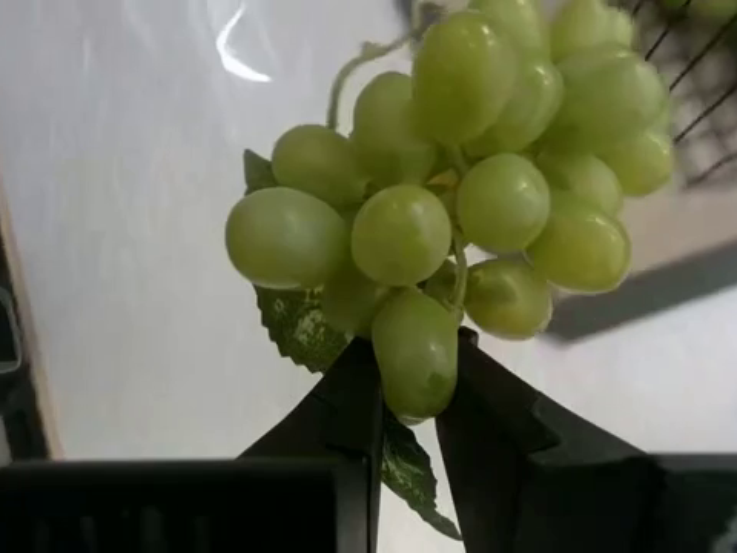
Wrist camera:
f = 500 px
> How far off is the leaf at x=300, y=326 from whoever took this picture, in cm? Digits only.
12
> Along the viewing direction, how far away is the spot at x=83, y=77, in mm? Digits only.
297
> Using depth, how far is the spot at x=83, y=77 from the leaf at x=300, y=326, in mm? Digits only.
267
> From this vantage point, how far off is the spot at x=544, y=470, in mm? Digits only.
55
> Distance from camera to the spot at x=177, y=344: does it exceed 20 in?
nope
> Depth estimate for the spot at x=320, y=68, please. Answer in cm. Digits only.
30
